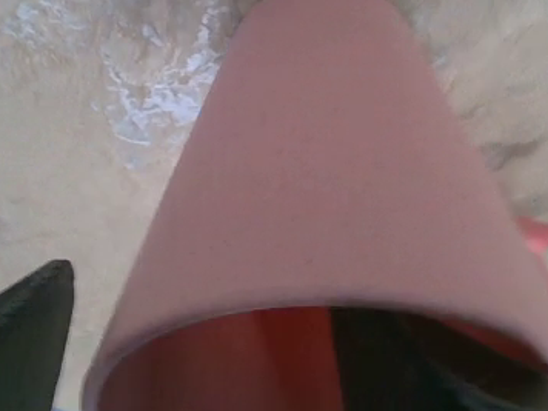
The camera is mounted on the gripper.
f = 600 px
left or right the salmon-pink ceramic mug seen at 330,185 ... right
